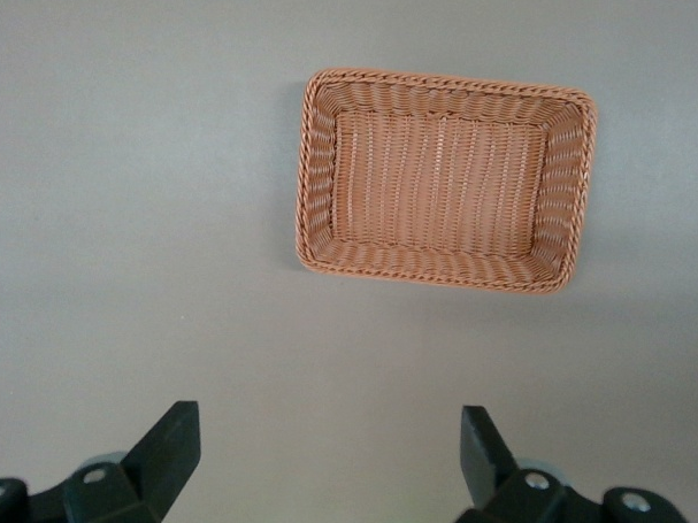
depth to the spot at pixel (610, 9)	21.4 inches
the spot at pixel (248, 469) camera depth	26.7 inches
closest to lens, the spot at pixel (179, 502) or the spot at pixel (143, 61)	The spot at pixel (143, 61)
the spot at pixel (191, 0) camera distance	22.6 inches
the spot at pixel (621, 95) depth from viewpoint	22.1 inches
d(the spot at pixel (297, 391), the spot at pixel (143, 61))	19.7 inches
